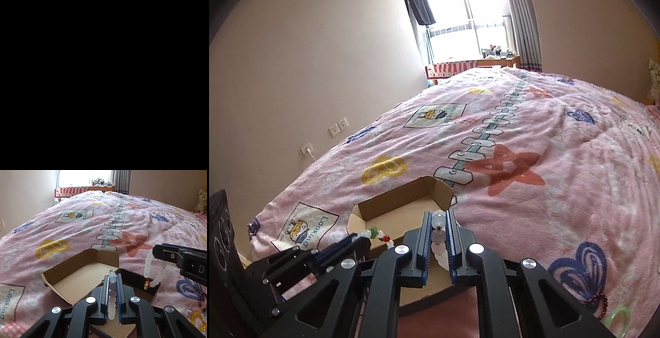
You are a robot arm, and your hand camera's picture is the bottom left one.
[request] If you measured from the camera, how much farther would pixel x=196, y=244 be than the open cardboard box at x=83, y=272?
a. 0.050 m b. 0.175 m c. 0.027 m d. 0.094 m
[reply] b
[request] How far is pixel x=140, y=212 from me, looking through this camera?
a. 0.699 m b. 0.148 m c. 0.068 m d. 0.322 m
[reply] a
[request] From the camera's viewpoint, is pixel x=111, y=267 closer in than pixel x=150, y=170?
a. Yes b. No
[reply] a
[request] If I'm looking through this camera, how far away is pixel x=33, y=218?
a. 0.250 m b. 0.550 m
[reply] b
